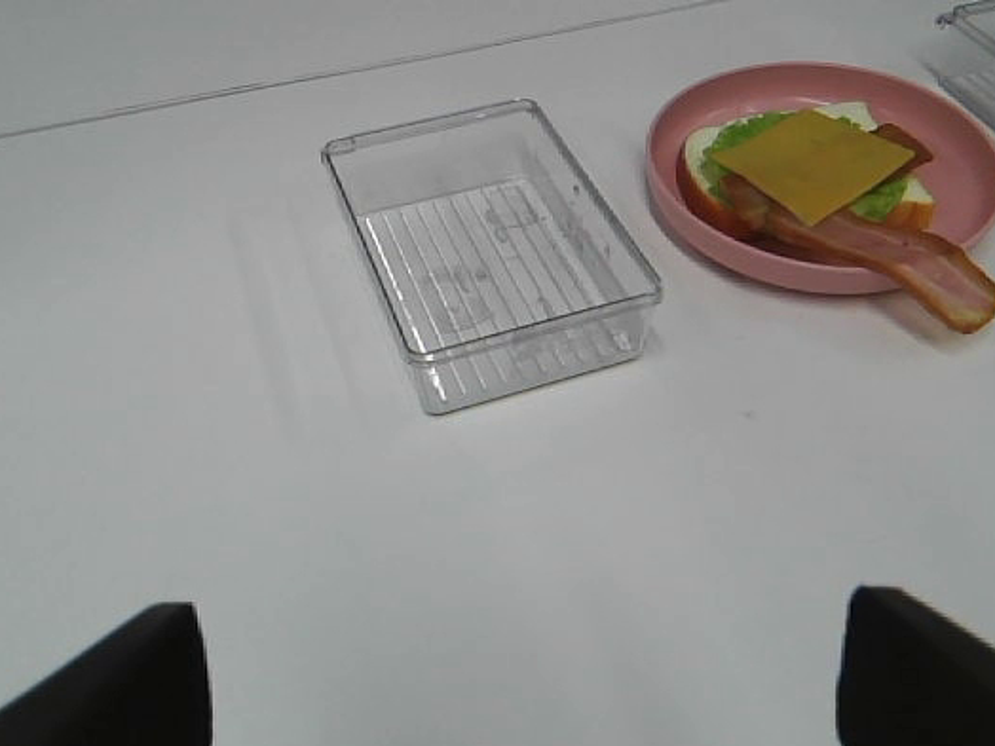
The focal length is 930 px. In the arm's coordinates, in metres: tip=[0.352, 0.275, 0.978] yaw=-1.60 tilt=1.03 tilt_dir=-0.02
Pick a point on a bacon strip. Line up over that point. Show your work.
Bacon strip: pixel (921, 261)
Spot straight below the gripper: below the picture
Error right in the picture: about 0.214 m
Error up in the picture: about 0.319 m
Picture right, in the arm's axes = (cos(yaw), sin(yaw)) = (cos(-1.60), sin(-1.60)) = (-0.029, -1.000)
Picture up, in the arm's axes = (-sin(yaw), cos(yaw)) = (1.000, -0.029)
Move = error right * picture right + error up * picture up = 0.214 * (-0.029, -1.000) + 0.319 * (1.000, -0.029) = (0.313, -0.223) m
Target = tip + move = (0.352, 0.275) + (0.313, -0.223) = (0.665, 0.052) m
Distance to move = sqrt(0.313^2 + (-0.223)^2) = 0.384 m
Lined up already (within 0.02 m)? 0.384 >= 0.02, so no
